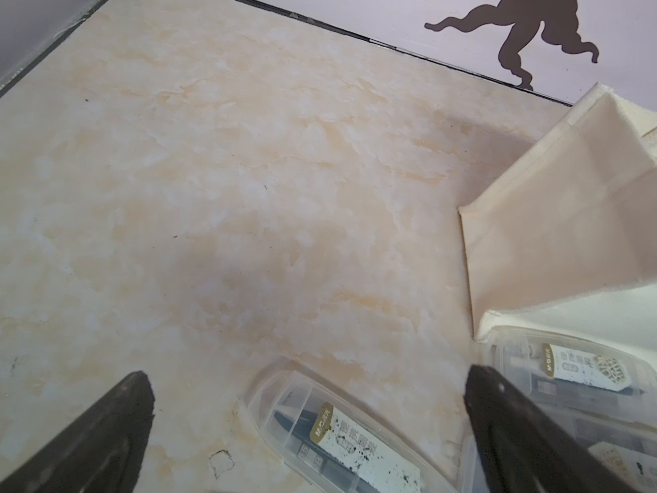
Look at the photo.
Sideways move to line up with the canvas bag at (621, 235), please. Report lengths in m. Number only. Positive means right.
0.178
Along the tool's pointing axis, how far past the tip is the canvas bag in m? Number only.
0.097
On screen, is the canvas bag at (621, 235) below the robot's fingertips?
no
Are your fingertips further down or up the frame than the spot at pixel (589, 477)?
up
